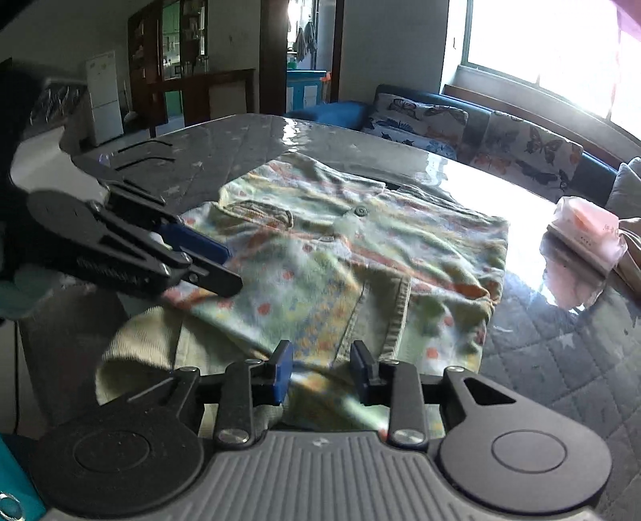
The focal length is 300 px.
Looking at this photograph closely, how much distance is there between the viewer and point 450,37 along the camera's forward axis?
4.592 ft

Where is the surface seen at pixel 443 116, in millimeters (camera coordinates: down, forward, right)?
(-966, 1485, 736)

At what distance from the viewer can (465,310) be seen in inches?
7.71

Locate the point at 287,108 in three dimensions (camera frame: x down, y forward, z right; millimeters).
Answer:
(-1869, 2914, -372)

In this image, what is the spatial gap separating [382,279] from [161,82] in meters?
3.233

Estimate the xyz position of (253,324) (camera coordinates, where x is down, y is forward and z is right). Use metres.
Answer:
(0.028, 0.176, -0.041)

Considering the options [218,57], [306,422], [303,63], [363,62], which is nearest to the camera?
[306,422]

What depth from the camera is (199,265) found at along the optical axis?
0.177 m

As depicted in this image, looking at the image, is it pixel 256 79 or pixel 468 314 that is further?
pixel 256 79

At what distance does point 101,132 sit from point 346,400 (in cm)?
482.1

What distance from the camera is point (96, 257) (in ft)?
0.344

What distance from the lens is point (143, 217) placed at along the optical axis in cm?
17.8

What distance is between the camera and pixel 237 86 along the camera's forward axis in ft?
7.906

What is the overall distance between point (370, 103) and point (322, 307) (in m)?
2.112

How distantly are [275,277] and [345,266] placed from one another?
2.19 inches

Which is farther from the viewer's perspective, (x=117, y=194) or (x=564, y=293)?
(x=564, y=293)

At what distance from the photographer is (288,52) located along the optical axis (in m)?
2.998

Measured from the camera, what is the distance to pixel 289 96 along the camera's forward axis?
286.2 cm

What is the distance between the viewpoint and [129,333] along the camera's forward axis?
5.84 inches

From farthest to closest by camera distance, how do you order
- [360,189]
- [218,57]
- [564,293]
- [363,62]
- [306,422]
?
[218,57] → [363,62] → [360,189] → [564,293] → [306,422]

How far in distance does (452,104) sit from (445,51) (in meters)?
0.417

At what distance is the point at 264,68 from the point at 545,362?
9.691 feet

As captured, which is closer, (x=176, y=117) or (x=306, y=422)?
(x=306, y=422)
